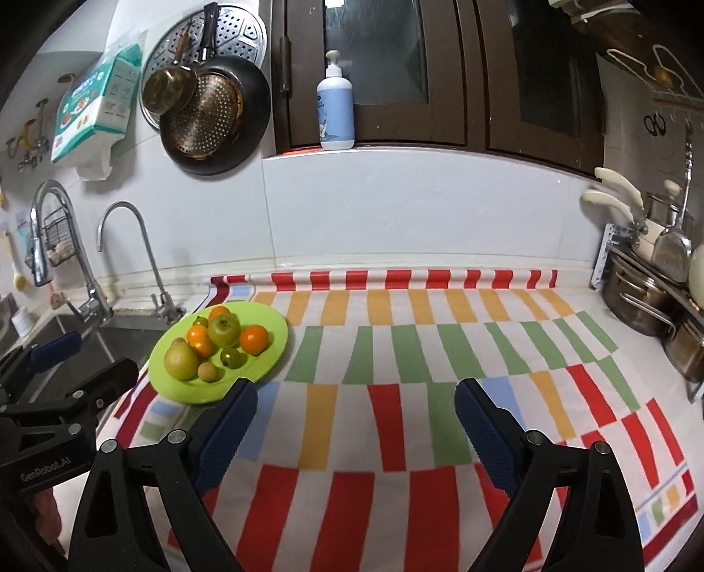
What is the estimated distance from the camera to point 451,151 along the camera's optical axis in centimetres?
40.7

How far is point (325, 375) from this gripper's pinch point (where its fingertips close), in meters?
0.201

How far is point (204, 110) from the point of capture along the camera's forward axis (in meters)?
0.305

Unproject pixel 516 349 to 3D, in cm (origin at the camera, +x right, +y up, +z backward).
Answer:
(22.9, -6.7, -33.6)

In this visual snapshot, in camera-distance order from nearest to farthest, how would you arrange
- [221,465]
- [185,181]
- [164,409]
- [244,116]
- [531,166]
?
[221,465] → [164,409] → [244,116] → [531,166] → [185,181]

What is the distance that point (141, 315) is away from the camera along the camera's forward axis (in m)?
0.477

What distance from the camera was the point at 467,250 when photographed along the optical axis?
47.5 cm

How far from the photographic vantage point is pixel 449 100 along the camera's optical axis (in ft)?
1.262

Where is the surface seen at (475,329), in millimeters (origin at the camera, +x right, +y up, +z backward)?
(181, -40, -383)

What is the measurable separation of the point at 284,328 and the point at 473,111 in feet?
1.708

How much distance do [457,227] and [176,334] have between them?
0.519m

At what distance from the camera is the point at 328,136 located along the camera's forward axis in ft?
1.273

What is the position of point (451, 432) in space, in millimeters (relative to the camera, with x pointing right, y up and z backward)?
(96, -131, -239)

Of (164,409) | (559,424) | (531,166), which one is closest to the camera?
(559,424)

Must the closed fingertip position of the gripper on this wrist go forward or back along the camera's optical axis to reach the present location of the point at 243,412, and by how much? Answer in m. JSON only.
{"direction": "back", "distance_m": 0.033}

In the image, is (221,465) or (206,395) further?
(206,395)

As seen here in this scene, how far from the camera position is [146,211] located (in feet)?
1.433

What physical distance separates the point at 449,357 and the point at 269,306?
0.282 metres

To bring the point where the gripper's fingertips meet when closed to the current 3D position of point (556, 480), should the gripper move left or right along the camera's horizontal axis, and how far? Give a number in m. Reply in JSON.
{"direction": "right", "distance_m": 0.053}

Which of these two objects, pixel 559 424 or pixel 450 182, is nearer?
pixel 559 424

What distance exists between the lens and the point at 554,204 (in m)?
0.411

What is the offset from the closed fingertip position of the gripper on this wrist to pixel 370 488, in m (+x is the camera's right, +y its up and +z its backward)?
(0.012, -0.125, -0.067)

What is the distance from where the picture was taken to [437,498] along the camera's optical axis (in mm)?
181

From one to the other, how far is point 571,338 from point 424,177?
36.6 centimetres

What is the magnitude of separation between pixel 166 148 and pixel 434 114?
0.502 metres

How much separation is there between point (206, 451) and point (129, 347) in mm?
522

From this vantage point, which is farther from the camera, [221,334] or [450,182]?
[450,182]
